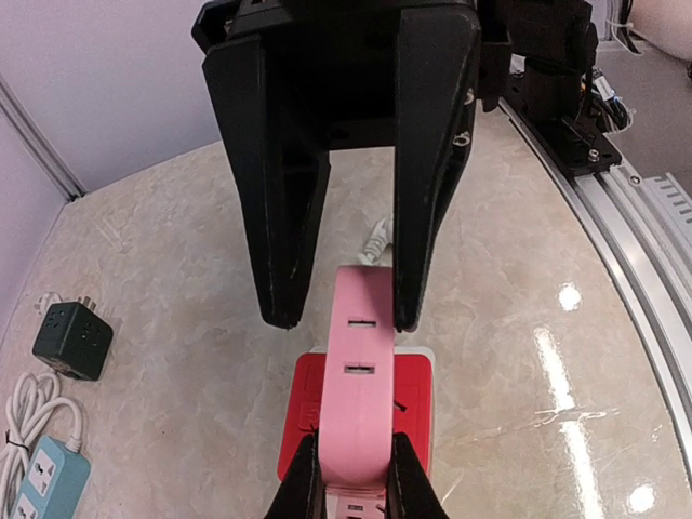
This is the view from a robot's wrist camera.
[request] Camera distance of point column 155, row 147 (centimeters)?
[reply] 58.8
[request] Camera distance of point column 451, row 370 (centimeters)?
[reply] 23.3
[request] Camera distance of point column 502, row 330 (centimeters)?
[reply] 24.0
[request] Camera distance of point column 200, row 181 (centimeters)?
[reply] 45.1
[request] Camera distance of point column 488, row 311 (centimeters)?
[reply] 25.1
